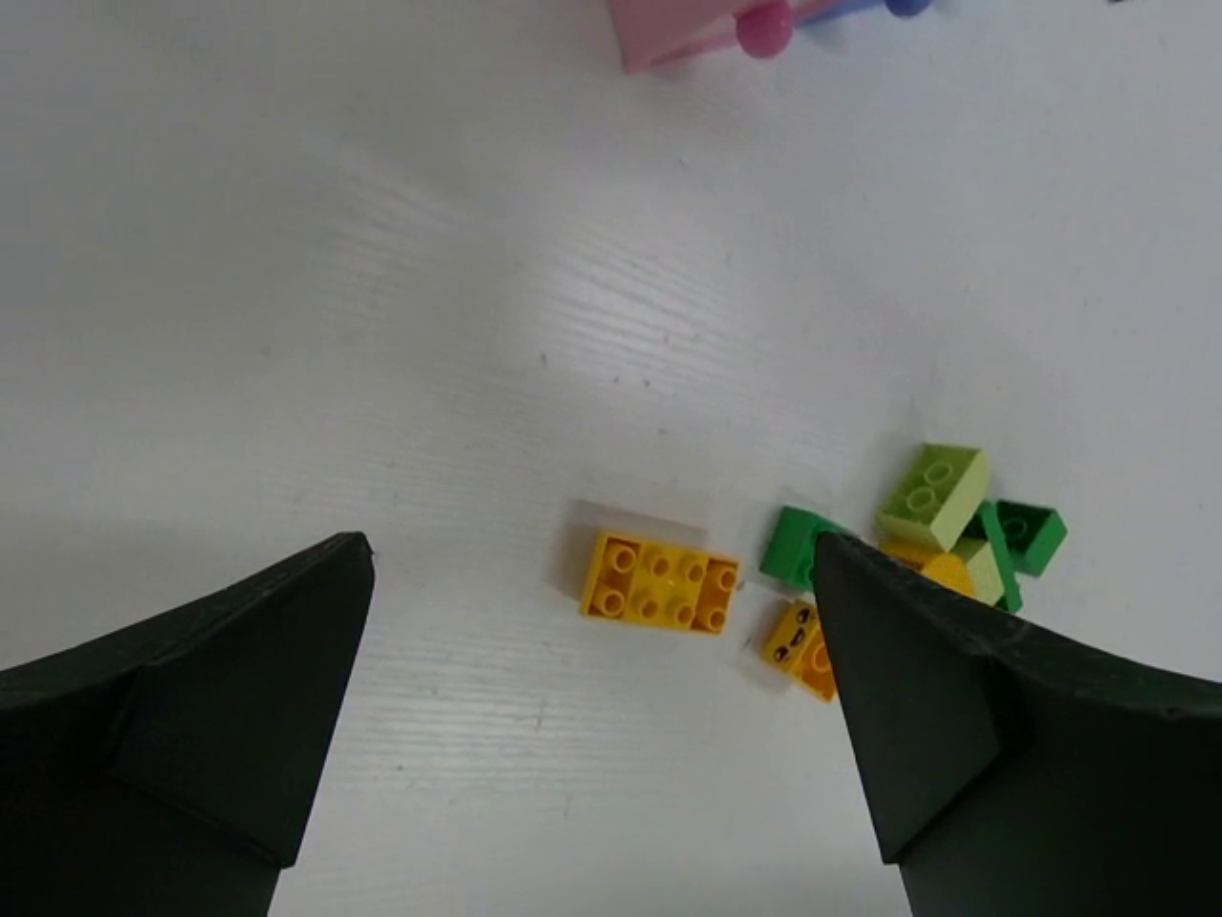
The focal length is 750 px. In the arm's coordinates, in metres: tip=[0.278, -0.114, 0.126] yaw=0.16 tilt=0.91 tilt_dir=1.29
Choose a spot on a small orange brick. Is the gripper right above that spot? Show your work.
Small orange brick: pixel (797, 646)
Spot straight below the gripper: (432, 490)
Error right in the image: about 0.149 m
Error up in the image: about -0.074 m
Image right, in the arm's axes = (cos(yaw), sin(yaw)) = (cos(0.16), sin(0.16)) = (0.987, 0.159)
Image up, in the arm's axes = (-sin(yaw), cos(yaw)) = (-0.159, 0.987)
Move = error right * image right + error up * image up = 0.149 * (0.987, 0.159) + (-0.074) * (-0.159, 0.987) = (0.159, -0.049) m
New position = tip + move = (0.278, -0.114) + (0.159, -0.049) = (0.437, -0.163) m
Length of the move = sqrt(0.159^2 + (-0.049)^2) = 0.166 m
Lined up (within 0.02 m)? 0.166 >= 0.02, so no
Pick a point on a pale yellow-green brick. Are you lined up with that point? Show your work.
Pale yellow-green brick: pixel (936, 495)
Spot straight below the gripper: (432, 490)
Error right in the image: about 0.225 m
Error up in the image: about -0.013 m
Image right, in the arm's axes = (cos(yaw), sin(yaw)) = (cos(0.16), sin(0.16)) = (0.987, 0.159)
Image up, in the arm's axes = (-sin(yaw), cos(yaw)) = (-0.159, 0.987)
Move = error right * image right + error up * image up = 0.225 * (0.987, 0.159) + (-0.013) * (-0.159, 0.987) = (0.224, 0.023) m
New position = tip + move = (0.278, -0.114) + (0.224, 0.023) = (0.502, -0.091) m
Length of the move = sqrt(0.224^2 + 0.023^2) = 0.225 m
Lined up (within 0.02 m)? 0.225 >= 0.02, so no
